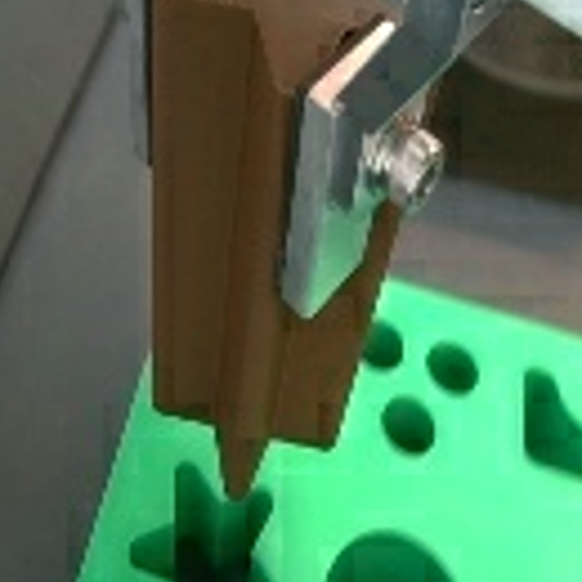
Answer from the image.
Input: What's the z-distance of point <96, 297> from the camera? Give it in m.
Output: 0.366 meters
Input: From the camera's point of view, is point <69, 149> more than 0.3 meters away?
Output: Yes
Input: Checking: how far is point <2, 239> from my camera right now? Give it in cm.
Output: 36.5 centimeters
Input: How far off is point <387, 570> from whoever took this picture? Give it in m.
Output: 0.280 meters
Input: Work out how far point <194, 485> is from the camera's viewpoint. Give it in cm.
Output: 27.6 centimeters
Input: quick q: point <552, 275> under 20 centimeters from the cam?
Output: No
